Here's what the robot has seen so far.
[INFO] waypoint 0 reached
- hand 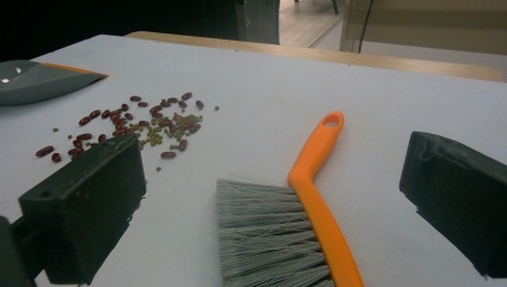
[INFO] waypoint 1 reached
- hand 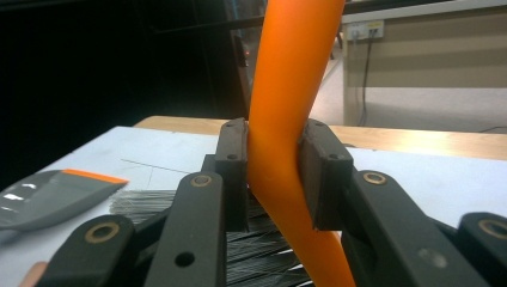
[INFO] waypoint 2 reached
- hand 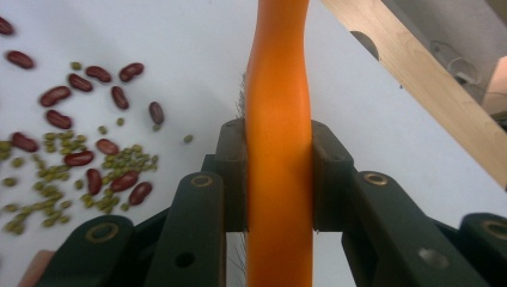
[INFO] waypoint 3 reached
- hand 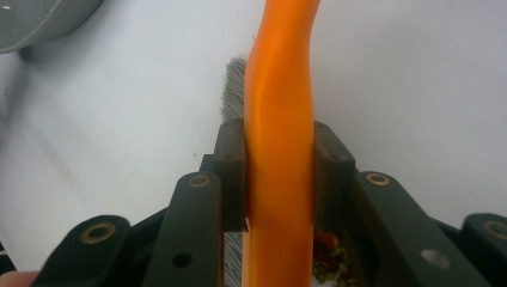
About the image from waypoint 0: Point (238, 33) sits 158.5 cm from the camera.
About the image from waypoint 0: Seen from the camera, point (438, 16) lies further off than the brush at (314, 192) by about 98.2 cm.
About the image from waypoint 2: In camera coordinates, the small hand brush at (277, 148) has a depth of 7.1 cm.
